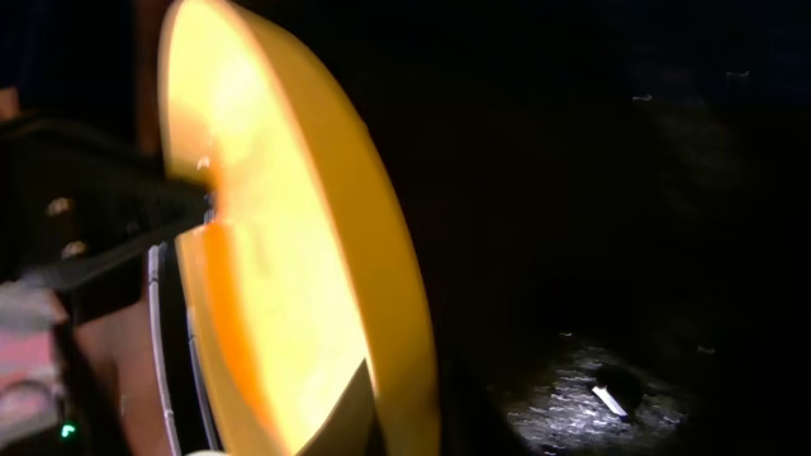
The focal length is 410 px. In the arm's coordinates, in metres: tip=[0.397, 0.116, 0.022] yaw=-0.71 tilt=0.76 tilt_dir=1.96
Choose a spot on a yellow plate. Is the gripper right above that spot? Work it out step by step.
Yellow plate: pixel (302, 284)
Spot straight below the gripper: (474, 336)
Offset right in the image ≈ -0.064 m
Offset up in the image ≈ 0.007 m
Image right, in the arm's axes = (cos(yaw), sin(yaw)) = (cos(-0.71), sin(-0.71)) = (0.758, -0.652)
Image up, in the arm's axes = (-sin(yaw), cos(yaw)) = (0.652, 0.758)
Move = offset right * image right + offset up * image up = -0.064 * (0.758, -0.652) + 0.007 * (0.652, 0.758) = (-0.044, 0.047) m
Target = tip + move = (0.397, 0.116) + (-0.044, 0.047) = (0.353, 0.163) m
Distance to move = sqrt((-0.044)^2 + 0.047^2) = 0.064 m
Lined up (within 0.02 m)? 0.064 >= 0.02, so no
